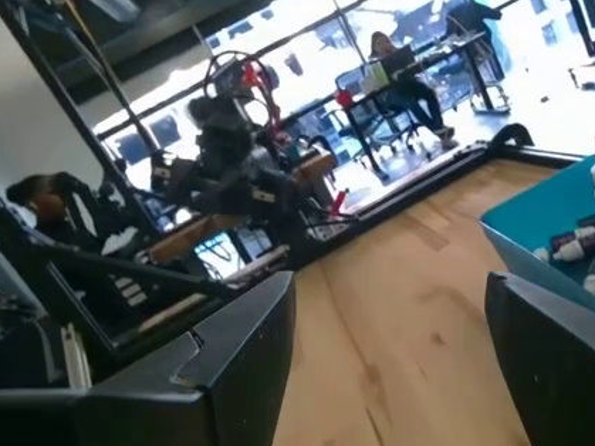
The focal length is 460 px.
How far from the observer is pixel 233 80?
65.2 centimetres

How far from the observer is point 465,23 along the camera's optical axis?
4.129 metres

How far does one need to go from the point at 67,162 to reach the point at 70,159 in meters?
0.035

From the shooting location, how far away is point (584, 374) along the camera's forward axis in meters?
0.065

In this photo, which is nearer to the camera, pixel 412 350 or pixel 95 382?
pixel 412 350

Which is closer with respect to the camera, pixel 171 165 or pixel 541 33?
pixel 171 165

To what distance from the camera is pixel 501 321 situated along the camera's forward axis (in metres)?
0.093

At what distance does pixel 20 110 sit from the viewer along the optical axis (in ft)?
12.808

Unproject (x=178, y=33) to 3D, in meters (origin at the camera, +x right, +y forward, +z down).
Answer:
(-1.109, 4.541, -1.796)

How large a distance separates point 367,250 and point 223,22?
4303 millimetres

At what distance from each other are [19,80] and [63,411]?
4551mm

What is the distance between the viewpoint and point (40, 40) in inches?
94.07

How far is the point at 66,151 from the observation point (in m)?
3.946

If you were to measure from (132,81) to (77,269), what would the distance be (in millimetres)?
4403

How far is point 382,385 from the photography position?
1.292ft

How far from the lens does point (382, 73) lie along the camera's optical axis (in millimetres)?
4318

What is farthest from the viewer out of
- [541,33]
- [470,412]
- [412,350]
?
[541,33]

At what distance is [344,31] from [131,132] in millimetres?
2128

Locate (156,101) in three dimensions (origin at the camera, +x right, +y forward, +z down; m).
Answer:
(-1.352, 4.740, -1.190)

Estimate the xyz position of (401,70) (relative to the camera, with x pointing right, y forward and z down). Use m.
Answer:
(0.990, 4.297, -1.450)

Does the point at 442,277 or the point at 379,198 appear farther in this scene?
the point at 379,198

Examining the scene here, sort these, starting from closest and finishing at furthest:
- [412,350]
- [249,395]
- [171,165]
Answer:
[249,395]
[412,350]
[171,165]

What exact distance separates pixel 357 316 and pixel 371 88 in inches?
163.09
